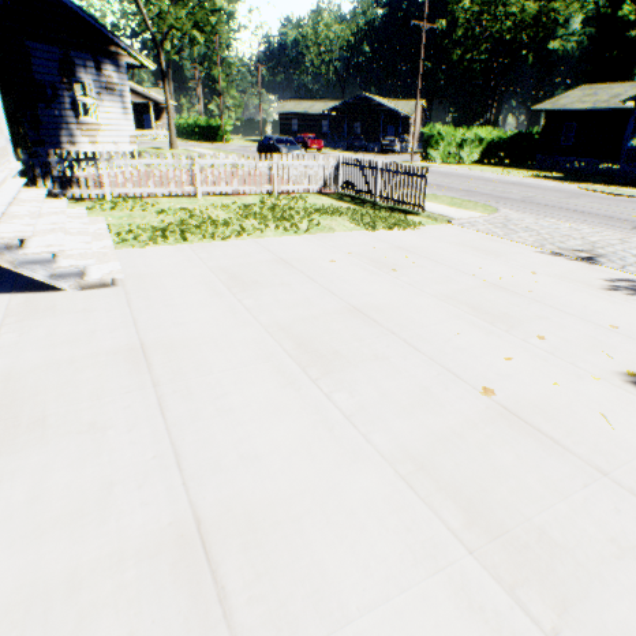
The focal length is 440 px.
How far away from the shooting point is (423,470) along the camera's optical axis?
2.91m

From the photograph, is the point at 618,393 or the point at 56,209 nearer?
the point at 618,393

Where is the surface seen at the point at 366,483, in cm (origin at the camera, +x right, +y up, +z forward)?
(32, -107, 280)

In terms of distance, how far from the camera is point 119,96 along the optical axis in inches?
784

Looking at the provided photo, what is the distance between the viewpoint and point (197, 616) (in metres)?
2.07

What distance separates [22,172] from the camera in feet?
39.5

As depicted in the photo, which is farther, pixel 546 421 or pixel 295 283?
pixel 295 283

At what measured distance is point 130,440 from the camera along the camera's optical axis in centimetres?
323

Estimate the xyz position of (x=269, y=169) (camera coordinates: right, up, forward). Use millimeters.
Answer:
(-1550, 4940, 14747)

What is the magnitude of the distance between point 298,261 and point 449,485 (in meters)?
5.36

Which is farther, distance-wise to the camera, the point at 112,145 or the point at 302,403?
the point at 112,145

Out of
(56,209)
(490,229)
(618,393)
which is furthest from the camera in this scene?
(490,229)

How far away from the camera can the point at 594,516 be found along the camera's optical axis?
8.26 feet

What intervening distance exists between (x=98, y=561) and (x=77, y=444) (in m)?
1.08

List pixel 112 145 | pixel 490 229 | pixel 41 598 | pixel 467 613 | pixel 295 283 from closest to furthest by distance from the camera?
pixel 467 613 → pixel 41 598 → pixel 295 283 → pixel 490 229 → pixel 112 145

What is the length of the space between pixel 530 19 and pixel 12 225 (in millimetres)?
56678

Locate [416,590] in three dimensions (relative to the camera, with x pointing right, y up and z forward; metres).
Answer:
(0.50, -1.35, 2.14)

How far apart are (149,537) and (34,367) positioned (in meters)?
2.47

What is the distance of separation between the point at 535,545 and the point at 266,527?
1.52 metres

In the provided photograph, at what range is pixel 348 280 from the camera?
666 centimetres

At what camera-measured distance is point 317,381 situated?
396 centimetres

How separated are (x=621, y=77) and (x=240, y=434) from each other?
6675 centimetres

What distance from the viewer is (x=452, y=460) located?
2987 mm
